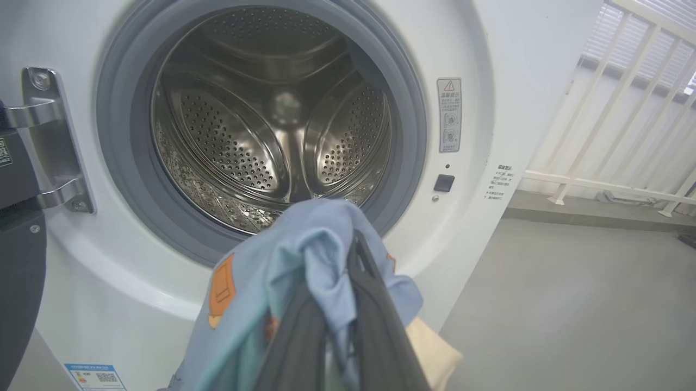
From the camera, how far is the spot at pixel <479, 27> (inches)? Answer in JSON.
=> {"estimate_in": 9.4}
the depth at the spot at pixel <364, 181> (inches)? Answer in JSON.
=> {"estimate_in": 26.1}
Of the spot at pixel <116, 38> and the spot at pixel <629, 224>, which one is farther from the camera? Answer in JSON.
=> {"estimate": "spot at pixel <629, 224>"}
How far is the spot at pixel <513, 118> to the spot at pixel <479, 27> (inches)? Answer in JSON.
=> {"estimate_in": 4.0}
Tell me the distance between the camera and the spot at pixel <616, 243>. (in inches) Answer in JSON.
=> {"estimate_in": 54.3}
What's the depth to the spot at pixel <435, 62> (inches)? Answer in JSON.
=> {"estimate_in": 10.3}
